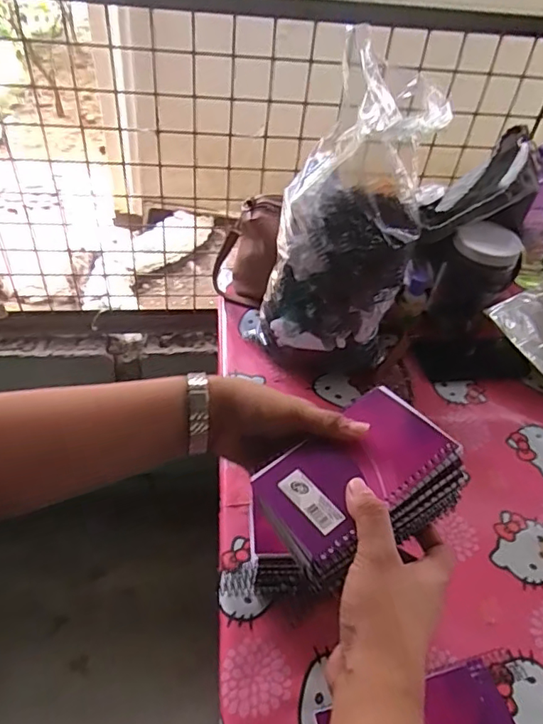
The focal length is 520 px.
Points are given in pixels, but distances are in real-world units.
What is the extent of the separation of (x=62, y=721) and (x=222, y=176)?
1068 millimetres

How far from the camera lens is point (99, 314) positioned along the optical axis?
1.026 metres

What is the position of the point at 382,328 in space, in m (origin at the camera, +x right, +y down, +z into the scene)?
(0.173, -0.052, 0.818)

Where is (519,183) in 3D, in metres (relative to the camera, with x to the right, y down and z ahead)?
(0.356, -0.255, 0.748)

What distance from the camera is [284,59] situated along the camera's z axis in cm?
73.9

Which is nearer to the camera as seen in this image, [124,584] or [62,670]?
[62,670]

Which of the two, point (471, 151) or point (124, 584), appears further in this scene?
point (124, 584)

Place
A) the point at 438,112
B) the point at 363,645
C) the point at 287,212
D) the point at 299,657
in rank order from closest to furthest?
the point at 363,645, the point at 299,657, the point at 438,112, the point at 287,212

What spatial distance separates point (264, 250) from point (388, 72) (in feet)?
1.018

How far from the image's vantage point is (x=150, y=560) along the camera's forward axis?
4.107 feet

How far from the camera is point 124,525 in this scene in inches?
51.18

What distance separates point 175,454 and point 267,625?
22.0 cm

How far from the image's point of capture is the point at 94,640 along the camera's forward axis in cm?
113.1

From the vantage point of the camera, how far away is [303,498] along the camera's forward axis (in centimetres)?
36.2

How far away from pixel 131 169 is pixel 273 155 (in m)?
0.230

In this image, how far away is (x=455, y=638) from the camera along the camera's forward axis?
1.693ft

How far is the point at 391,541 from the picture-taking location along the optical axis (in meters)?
0.320

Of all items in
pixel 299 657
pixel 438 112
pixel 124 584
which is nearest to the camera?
pixel 299 657

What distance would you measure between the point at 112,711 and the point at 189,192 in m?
1.004

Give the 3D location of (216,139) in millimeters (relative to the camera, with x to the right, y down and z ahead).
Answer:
(-86, -349, 816)

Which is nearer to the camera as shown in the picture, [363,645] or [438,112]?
[363,645]

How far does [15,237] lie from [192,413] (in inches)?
26.61

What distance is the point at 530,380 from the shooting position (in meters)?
0.777
